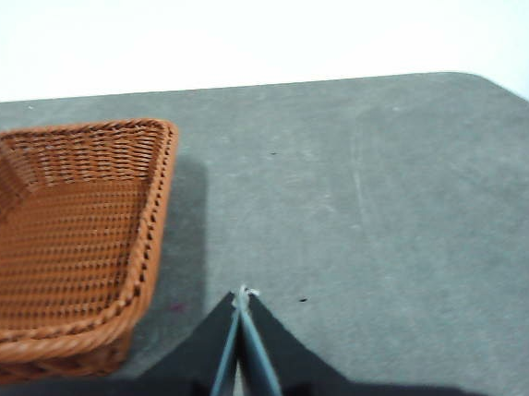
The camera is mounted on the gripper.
How far forward is the basket at pixel (55, 208), measured from the fingertips along where the gripper points? (Unit: millimeters) Roughly is fine. Digits only. 263
I need to line up with the basket at pixel (55, 208). How far sideways? (Unit: millimeters) Roughly is fine. 176 left
